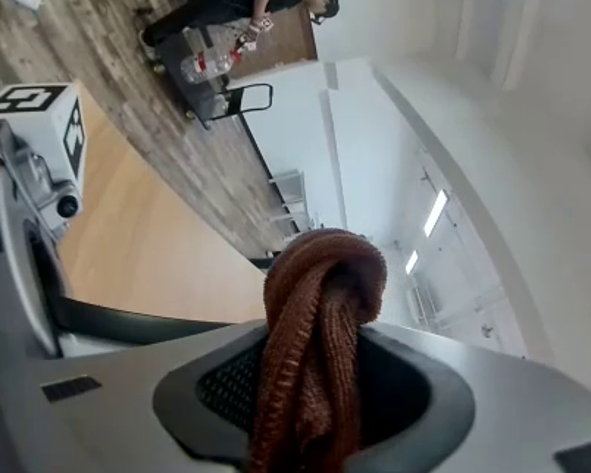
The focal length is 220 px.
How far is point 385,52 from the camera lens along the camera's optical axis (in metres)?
2.586

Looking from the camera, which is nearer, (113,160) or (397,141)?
(113,160)

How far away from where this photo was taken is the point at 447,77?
6.424 feet

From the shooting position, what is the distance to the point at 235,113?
6.840 ft

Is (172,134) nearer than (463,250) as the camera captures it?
Yes

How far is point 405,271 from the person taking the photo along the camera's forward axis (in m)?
6.330

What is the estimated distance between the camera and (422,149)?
4.018 meters

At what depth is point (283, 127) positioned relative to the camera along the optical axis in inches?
155.50

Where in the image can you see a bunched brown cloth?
(312,345)

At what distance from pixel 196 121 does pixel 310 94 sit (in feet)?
6.819

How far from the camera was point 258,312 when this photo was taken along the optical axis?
1151 millimetres

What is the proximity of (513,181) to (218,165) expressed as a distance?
10.292ft

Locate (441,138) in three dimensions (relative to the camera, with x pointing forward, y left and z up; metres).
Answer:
(1.516, -1.216, 0.799)

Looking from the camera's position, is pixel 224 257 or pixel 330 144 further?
pixel 330 144

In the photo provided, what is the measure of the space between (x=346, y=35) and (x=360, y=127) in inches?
68.24

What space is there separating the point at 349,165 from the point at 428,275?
3.759 metres

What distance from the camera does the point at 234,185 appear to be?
128.72 inches

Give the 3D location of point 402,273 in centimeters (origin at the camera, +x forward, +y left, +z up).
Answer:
(630.6, -319.7, -118.9)
